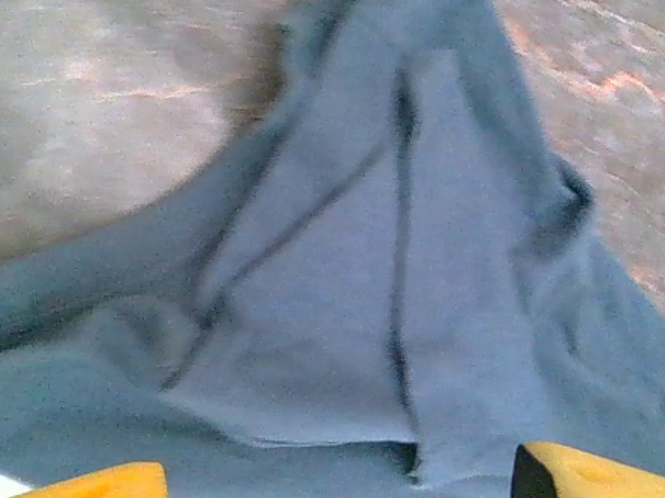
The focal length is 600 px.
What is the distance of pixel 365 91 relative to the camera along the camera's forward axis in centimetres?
20.5

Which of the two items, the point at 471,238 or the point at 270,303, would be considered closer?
the point at 270,303

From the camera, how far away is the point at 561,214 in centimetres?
25.5

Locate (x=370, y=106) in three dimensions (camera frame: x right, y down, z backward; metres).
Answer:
(0.013, -0.049, -0.206)

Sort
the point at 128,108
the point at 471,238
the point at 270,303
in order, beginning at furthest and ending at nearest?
the point at 471,238 > the point at 270,303 > the point at 128,108

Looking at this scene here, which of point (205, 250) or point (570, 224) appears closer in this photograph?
point (205, 250)

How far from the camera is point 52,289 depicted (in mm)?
184

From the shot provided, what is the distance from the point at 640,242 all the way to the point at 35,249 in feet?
1.025

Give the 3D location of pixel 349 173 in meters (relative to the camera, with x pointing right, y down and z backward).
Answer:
(0.006, -0.027, -0.210)

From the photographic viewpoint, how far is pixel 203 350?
19.4 cm

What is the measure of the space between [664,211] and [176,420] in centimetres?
29.9

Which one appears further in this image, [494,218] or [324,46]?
[494,218]

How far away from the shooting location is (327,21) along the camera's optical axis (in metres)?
0.208

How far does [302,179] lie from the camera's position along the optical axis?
0.674 ft

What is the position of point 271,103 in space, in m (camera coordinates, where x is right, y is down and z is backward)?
(-0.022, -0.052, -0.215)

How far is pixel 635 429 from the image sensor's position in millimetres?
368

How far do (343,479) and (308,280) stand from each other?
0.087 meters

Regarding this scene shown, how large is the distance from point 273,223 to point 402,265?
0.173ft

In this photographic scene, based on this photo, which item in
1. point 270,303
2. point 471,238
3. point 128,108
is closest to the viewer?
point 128,108

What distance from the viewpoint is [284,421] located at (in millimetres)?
208

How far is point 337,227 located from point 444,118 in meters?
0.056

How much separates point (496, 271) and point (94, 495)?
0.193 meters

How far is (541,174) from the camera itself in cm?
25.7
